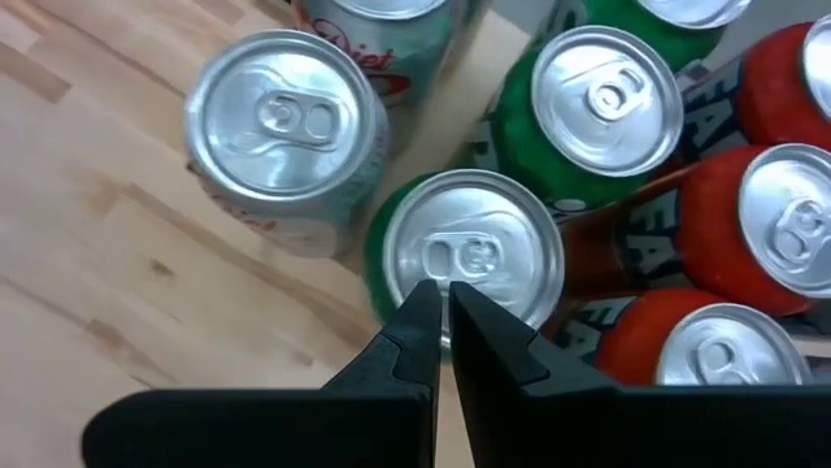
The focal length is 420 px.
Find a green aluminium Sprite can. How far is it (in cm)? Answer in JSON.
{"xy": [578, 130], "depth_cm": 13.8}
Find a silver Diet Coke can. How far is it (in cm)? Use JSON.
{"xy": [394, 33], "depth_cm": 14.1}
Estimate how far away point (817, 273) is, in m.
0.140
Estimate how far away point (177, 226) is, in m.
0.372
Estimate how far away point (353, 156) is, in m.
0.128
